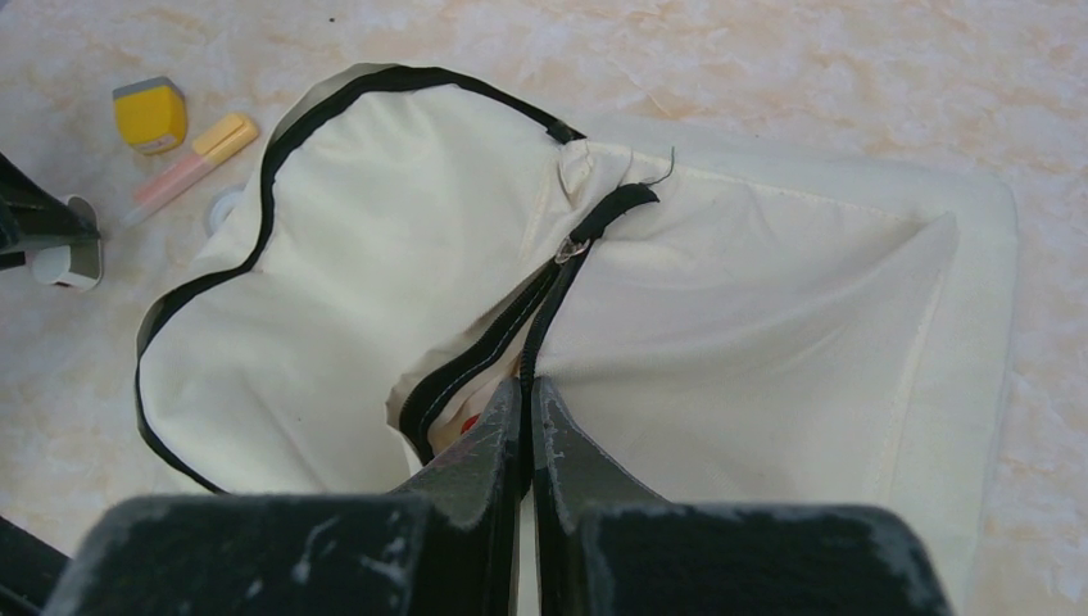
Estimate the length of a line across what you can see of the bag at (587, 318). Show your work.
Actual size ≈ 42.4 cm
Edges: (195, 260), (1002, 380)
Size in pixels = √((1002 - 195)² + (380 - 260)²) = 816 px
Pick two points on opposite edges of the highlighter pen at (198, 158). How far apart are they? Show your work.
Actual size ≈ 11.8 cm
Edges: (125, 214), (250, 119)
Size in pixels = √((250 - 125)² + (214 - 119)²) = 157 px
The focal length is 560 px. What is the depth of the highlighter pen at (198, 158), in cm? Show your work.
Distance from the camera = focal length · actual size / size in pixels = 560 · 11.8 / 157 = 42.1 cm
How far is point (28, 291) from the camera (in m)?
0.399
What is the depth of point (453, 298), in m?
0.294
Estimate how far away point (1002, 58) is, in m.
0.426
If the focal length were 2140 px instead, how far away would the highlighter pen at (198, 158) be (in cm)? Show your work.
Distance from the camera = focal length · actual size / size in pixels = 2140 · 11.8 / 157 = 160.8 cm
